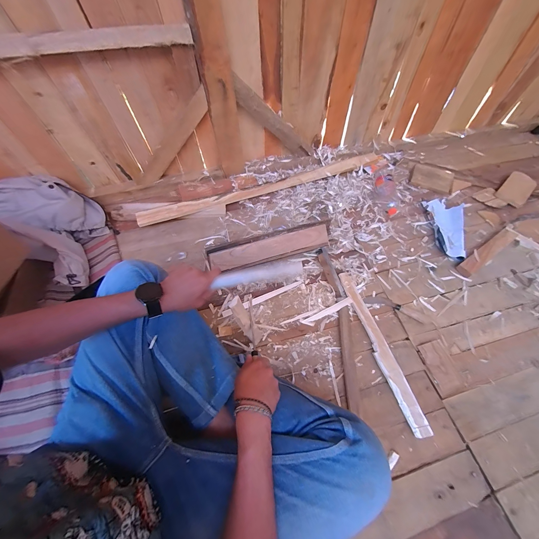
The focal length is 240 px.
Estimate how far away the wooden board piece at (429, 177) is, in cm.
97.0
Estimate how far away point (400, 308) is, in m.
0.716
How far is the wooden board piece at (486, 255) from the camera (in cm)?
81.6
